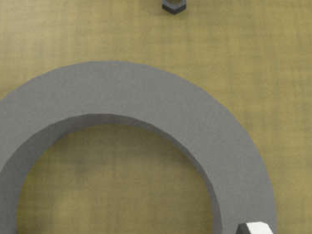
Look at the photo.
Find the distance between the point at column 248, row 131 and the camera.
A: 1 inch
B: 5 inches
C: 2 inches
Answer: B
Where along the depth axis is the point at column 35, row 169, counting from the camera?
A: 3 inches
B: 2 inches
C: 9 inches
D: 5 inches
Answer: D
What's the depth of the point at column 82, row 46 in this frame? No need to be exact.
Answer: 5 inches
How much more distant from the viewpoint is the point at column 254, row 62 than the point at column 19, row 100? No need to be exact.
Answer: 1 inch
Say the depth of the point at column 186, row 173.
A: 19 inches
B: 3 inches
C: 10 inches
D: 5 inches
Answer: D
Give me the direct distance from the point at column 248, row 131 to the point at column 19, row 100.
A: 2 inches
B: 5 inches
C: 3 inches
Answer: C
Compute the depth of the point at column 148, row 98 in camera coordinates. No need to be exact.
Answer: 4 inches
